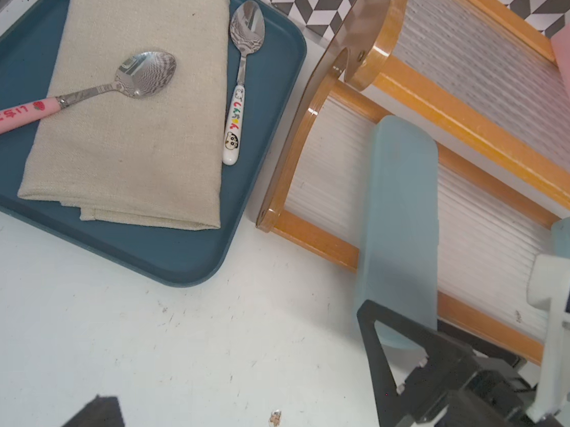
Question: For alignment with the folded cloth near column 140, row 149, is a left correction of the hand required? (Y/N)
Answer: Y.

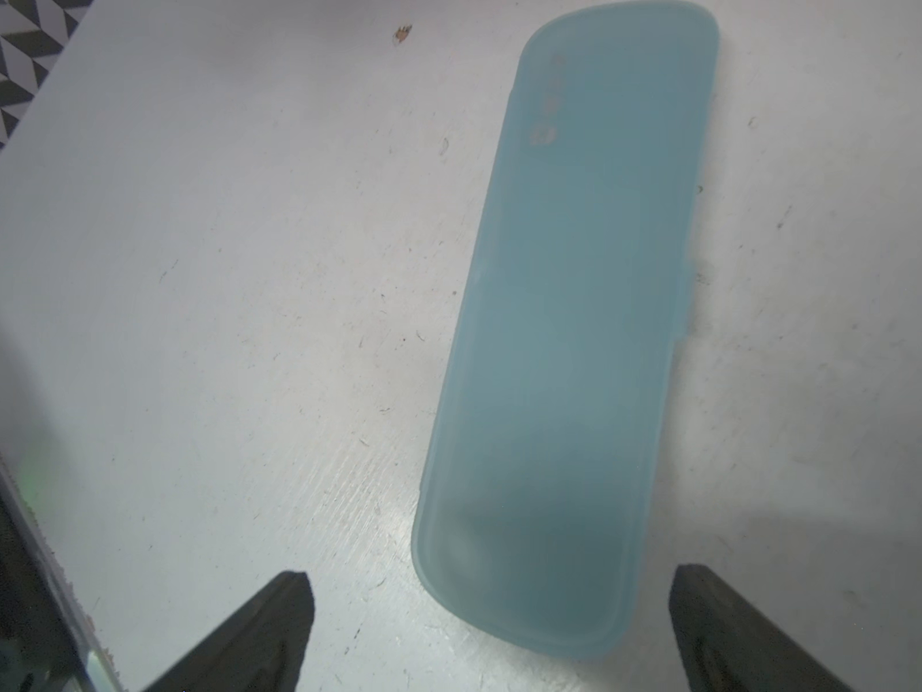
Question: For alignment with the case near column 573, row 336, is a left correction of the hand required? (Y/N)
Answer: N.

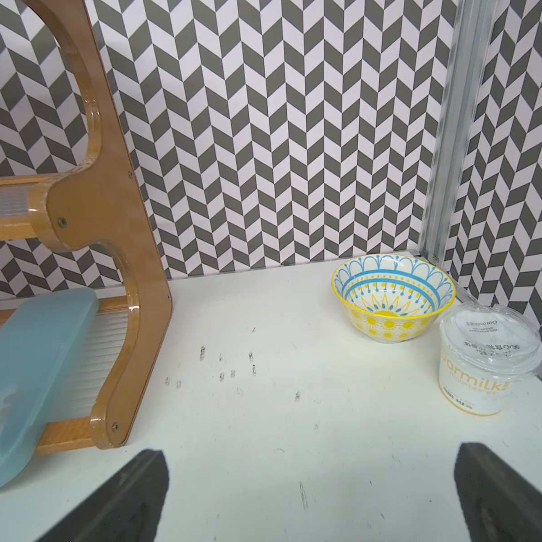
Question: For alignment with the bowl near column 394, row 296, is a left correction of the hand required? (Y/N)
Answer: N.

